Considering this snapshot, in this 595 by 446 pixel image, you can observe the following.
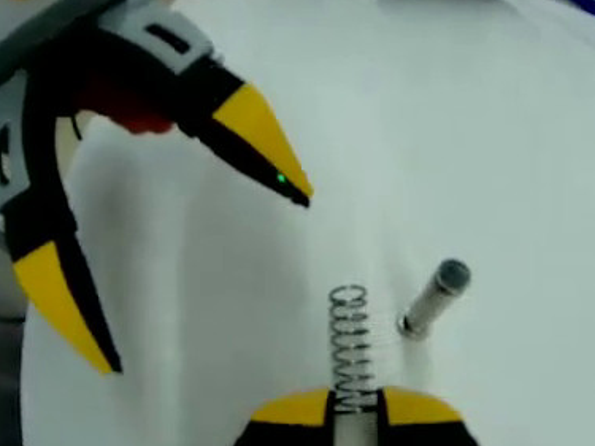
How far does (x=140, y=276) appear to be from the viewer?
168 millimetres

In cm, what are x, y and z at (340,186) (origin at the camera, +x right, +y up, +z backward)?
(2.4, 2.1, -18.6)

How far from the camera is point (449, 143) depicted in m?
0.20

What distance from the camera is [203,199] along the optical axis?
191 mm

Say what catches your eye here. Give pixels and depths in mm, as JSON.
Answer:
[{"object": "spring", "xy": [348, 332], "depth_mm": 143}]

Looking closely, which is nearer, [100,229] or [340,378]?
[340,378]

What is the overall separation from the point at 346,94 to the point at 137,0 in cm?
16.2

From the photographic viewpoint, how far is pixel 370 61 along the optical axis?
25.7 cm

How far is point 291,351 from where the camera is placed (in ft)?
0.46

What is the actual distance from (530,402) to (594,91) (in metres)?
0.34

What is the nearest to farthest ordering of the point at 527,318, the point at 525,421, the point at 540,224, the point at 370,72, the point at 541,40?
1. the point at 525,421
2. the point at 527,318
3. the point at 540,224
4. the point at 370,72
5. the point at 541,40

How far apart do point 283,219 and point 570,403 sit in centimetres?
18.2

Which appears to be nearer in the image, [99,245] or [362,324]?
[362,324]

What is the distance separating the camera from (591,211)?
16.1 cm

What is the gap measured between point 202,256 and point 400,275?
0.10 m

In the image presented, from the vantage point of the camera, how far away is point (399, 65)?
251 mm

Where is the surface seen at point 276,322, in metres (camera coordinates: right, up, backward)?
(-0.010, -0.046, -0.149)

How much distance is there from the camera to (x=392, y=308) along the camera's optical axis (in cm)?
14.7
